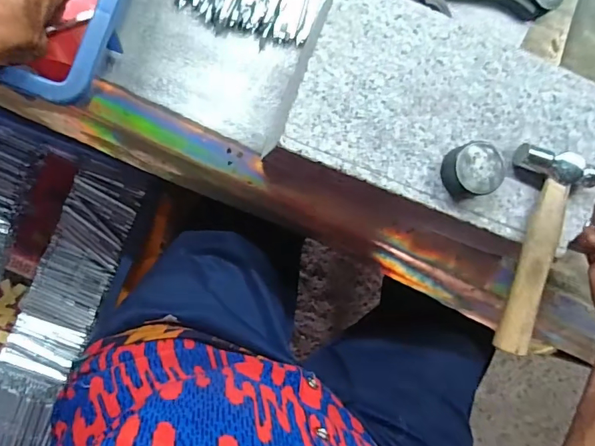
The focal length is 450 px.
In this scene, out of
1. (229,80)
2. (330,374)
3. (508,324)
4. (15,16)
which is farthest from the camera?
(330,374)

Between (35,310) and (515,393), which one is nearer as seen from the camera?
(35,310)

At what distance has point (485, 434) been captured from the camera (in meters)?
1.041

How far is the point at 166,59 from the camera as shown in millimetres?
390

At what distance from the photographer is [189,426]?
265 millimetres

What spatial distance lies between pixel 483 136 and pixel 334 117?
11.7 cm

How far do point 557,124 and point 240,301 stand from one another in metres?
0.309

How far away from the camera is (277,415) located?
0.306m

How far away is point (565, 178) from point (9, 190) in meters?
0.617

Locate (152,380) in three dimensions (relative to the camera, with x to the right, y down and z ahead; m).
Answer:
(-0.121, 0.131, 0.362)

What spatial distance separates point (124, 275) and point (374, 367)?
0.329m

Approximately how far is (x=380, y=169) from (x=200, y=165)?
165mm

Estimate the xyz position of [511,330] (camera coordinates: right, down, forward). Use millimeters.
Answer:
(153, 79, 348)

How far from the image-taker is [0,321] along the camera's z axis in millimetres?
600

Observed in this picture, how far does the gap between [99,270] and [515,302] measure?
47.8 cm

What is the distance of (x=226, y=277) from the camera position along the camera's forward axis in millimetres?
450

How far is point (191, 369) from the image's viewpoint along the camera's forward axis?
1.244ft

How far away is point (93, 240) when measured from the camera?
57.3 centimetres

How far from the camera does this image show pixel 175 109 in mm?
389

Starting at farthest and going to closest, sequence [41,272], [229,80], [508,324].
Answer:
1. [41,272]
2. [229,80]
3. [508,324]

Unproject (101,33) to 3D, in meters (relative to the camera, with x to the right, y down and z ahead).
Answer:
(-0.137, -0.132, 0.304)

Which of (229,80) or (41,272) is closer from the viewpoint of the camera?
(229,80)

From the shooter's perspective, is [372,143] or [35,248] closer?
[372,143]
